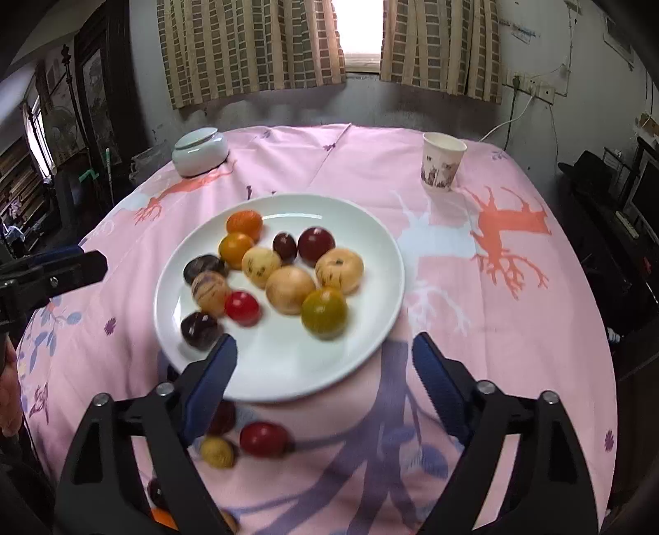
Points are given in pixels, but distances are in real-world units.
Question: What is the distance between the spot at pixel (x=320, y=336) and the spot at pixel (x=330, y=85), measured point to point? Tell me briefly.
Answer: Approximately 1069 mm.

Question: Camera distance of the spot at pixel (x=419, y=201)? Answer in a sentence.
Answer: It's 349 mm away.

Question: How far does the spot at pixel (x=328, y=296) lie from the point of view of this shot? Answer in a sentence.
Answer: I'd say 200 mm.

